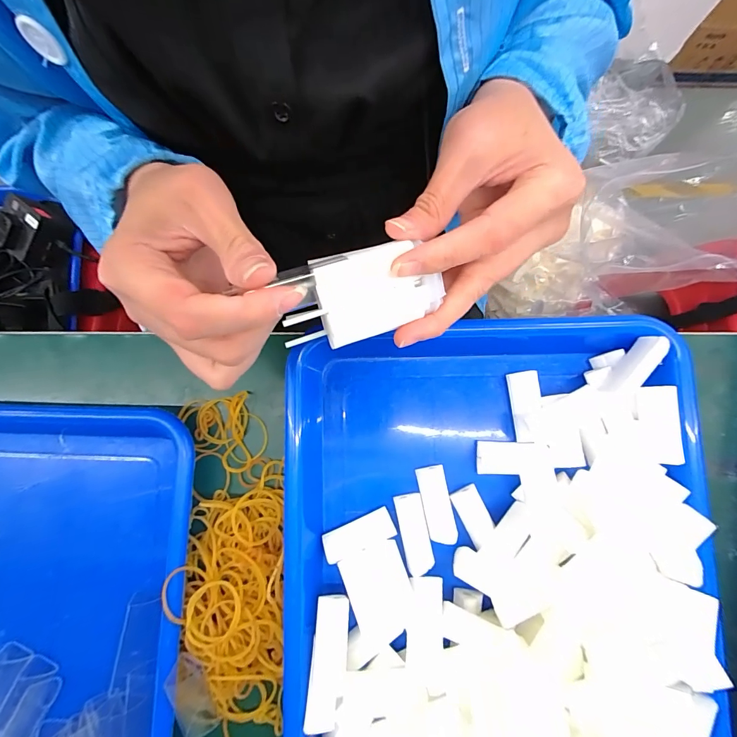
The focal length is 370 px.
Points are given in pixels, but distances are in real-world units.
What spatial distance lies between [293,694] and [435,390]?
198mm

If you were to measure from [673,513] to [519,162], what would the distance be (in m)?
0.21

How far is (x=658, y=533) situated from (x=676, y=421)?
0.07 metres

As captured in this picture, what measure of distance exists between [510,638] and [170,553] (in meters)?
0.20

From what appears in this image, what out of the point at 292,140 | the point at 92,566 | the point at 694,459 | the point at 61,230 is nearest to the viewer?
the point at 292,140

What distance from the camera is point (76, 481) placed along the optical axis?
0.25m

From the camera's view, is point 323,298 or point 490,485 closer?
point 323,298

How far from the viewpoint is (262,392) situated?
0.26 metres

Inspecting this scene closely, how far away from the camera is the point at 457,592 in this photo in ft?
0.75

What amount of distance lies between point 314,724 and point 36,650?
19.0cm

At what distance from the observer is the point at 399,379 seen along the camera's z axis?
0.827 ft

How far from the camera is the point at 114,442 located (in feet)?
0.84

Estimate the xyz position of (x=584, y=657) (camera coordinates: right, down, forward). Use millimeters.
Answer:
(117, 156, 198)

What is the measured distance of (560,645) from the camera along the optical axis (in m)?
0.20

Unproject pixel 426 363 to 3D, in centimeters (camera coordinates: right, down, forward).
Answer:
(4.1, -0.3, 25.3)

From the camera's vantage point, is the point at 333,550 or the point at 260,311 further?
the point at 333,550

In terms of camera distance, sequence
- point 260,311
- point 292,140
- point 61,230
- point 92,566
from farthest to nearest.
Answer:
point 61,230, point 92,566, point 292,140, point 260,311

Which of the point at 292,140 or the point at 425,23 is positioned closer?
the point at 425,23

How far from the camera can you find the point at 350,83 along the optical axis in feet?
0.56

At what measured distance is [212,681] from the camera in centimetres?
22.1

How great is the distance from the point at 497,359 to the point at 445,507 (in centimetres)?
10.5

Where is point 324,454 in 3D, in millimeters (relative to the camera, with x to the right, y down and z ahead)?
(-30, 58, 246)

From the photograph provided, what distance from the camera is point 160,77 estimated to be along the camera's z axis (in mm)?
161
